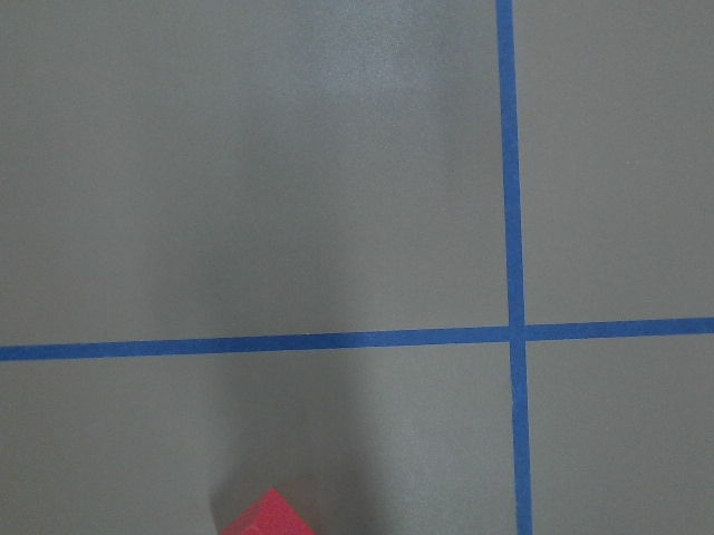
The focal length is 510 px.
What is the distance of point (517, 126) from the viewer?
1.054 feet

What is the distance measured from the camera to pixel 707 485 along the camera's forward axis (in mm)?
325

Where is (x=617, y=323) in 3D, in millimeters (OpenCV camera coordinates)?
(164, 37, 323)

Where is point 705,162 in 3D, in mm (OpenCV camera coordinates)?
(215, -64, 317)

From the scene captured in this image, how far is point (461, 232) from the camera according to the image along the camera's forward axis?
1.069 ft

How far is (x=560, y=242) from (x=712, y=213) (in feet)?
0.31

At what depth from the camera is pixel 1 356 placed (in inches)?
13.55

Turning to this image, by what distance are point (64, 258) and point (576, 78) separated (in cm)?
34.8

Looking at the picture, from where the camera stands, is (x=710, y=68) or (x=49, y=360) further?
(x=49, y=360)

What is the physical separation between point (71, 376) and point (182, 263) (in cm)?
10.7

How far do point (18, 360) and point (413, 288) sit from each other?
0.27 meters

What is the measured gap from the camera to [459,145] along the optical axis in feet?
1.06

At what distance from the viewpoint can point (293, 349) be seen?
0.33 metres

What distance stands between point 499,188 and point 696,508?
0.24 m

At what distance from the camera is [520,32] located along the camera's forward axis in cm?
31.9

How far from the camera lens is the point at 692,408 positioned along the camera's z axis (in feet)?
1.06

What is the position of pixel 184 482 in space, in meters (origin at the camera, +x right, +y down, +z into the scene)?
(-0.115, 0.144, 0.342)

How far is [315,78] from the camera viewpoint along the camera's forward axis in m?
0.33

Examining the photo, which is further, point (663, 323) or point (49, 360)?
point (49, 360)

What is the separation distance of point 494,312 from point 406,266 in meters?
0.06
